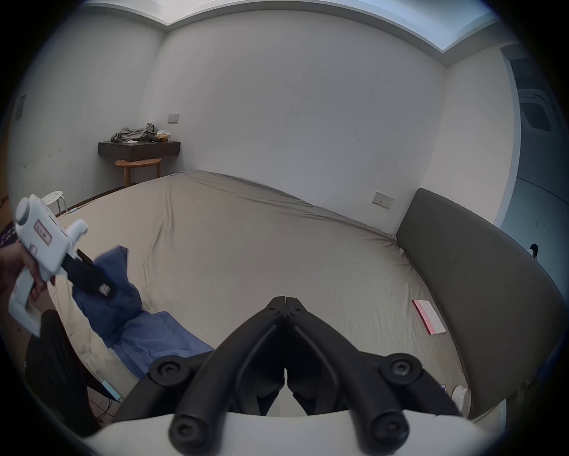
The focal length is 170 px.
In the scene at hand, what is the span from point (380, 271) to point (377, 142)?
0.973m

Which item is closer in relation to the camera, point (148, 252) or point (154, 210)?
point (148, 252)

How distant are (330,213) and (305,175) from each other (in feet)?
1.222

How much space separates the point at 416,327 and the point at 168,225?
1.100m

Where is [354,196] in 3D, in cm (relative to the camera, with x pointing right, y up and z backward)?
(57.7, 26.5, -129.1)

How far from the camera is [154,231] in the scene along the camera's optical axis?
54.8 centimetres

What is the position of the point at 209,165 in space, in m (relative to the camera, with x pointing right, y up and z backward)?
(-0.705, 0.601, -1.438)

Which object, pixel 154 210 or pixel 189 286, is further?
pixel 154 210

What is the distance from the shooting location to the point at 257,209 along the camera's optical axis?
0.995m

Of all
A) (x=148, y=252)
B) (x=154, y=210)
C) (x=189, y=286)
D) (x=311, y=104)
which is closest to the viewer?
(x=189, y=286)

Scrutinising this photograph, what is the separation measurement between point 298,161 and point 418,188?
1045 mm

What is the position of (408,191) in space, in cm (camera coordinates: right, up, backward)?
(105.1, 31.6, -115.5)

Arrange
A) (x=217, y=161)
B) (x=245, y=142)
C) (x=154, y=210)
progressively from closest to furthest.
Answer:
1. (x=154, y=210)
2. (x=245, y=142)
3. (x=217, y=161)

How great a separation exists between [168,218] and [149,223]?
9.3 cm

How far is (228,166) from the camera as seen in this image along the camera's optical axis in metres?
1.413

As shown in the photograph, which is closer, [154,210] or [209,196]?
[154,210]

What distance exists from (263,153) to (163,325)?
1.331m

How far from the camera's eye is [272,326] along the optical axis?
0.254 feet

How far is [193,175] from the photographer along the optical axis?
4.175 ft

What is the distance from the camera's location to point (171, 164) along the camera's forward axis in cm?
151.4

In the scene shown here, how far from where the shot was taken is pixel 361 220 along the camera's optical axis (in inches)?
53.53

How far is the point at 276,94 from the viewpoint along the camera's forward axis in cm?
108.2

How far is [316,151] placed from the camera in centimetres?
121.8
